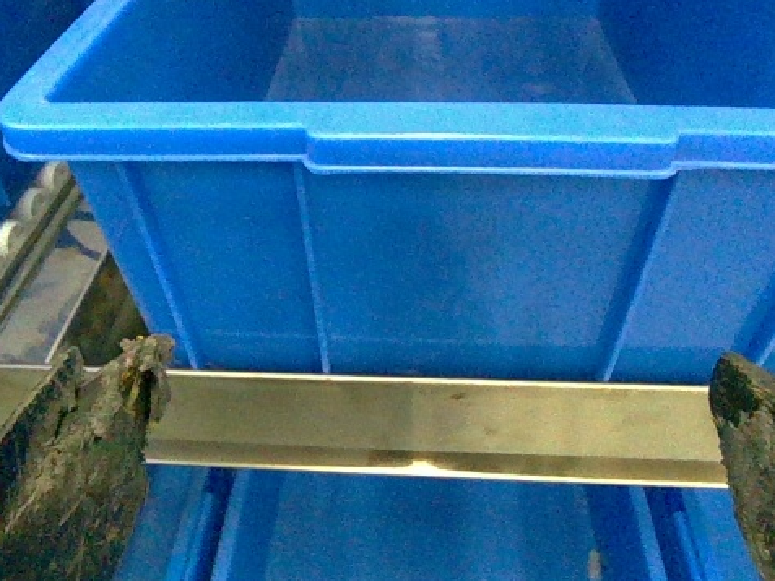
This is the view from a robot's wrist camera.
Measured from the fingertips, the empty blue box located at 476,137 is 0.119 m away.
